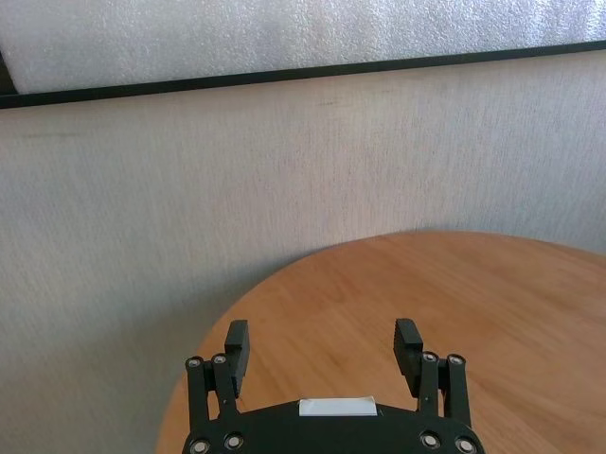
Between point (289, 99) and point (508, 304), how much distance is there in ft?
1.14

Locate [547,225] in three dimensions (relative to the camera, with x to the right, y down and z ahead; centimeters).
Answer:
(44.8, -1.0, 66.2)

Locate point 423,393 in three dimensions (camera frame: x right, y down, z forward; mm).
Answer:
(43, 56, 127)

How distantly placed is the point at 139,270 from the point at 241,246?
0.456 feet

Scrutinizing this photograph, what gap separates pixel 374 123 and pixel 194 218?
266 mm

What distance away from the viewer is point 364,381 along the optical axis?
1.108 ft

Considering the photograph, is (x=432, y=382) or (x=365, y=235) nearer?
(x=432, y=382)

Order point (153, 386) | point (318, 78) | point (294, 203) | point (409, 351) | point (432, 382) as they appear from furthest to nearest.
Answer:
point (153, 386)
point (294, 203)
point (318, 78)
point (409, 351)
point (432, 382)

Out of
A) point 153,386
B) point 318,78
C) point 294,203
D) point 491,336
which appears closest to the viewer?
point 491,336

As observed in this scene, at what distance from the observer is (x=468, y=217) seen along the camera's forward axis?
1.976 feet

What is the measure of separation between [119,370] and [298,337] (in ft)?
1.08

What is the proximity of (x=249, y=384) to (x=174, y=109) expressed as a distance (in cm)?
30.4

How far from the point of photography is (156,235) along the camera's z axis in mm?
478

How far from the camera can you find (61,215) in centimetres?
43.5

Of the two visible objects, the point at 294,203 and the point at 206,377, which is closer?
the point at 206,377

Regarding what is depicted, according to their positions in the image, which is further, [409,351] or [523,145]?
[523,145]

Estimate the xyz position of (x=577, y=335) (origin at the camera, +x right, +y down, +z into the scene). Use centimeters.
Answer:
(27.7, 10.4, 36.6)

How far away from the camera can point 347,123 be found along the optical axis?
1.570ft

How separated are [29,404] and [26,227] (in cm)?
29.1

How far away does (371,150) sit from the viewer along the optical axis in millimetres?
505

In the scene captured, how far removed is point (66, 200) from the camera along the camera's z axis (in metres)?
0.43

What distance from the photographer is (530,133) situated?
56.1cm

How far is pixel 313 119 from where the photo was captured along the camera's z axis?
1.527ft
